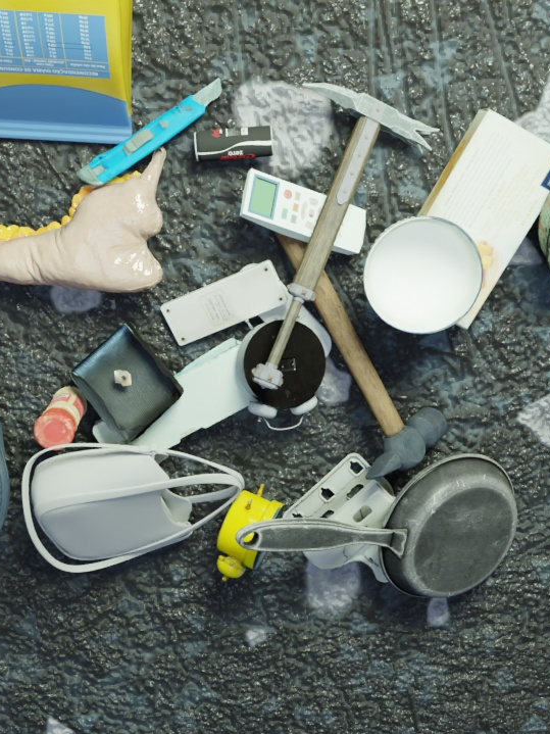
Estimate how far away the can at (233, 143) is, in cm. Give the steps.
Opposite edges: (194, 146), (272, 141)
Real size ≈ 8.1 cm
Size in pixels = √((272 - 194)² + (146 - 141)²) = 78 px
Focal length ≈ 940 px
Depth = focal length × real size / size in pixels = 940 × 8.1 / 78 = 97.6 cm
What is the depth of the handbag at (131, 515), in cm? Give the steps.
Opposite edges: (21, 487), (243, 487)
Real size ≈ 24.3 cm
Size in pixels = 243 - 21 = 222 px
Depth = focal length × real size / size in pixels = 940 × 24.3 / 222 = 102.9 cm
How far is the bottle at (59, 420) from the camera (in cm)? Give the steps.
Opposite edges: (77, 389), (39, 445)
Real size ≈ 7.3 cm
Size in pixels = √((77 - 39)² + (445 - 389)²) = 68 px
Depth = focal length × real size / size in pixels = 940 × 7.3 / 68 = 100.9 cm
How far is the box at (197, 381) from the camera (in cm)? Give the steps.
Opposite edges: (93, 436), (241, 342)
Real size ≈ 19.8 cm
Size in pixels = √((241 - 93)² + (436 - 342)²) = 175 px
Depth = focal length × real size / size in pixels = 940 × 19.8 / 175 = 106.4 cm
